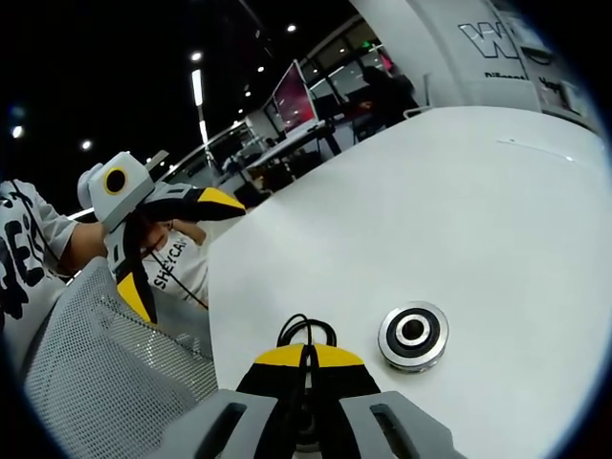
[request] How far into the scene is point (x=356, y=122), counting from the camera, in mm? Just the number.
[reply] 1626
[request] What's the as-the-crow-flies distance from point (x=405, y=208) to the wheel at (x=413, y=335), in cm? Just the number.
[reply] 16.2
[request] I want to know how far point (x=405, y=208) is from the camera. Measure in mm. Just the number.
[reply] 214
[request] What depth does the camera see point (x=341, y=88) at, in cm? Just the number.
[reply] 286.9
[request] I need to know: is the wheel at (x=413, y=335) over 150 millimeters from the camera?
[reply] No.
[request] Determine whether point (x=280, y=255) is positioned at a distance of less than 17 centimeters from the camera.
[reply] No.
